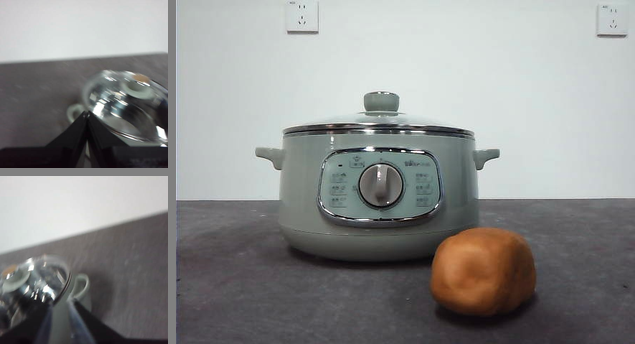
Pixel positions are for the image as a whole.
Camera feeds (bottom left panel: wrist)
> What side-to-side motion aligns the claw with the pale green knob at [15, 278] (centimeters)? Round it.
left: 12 cm
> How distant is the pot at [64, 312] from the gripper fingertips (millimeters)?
243 mm
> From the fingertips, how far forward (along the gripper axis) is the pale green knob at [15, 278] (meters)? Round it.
0.33 m
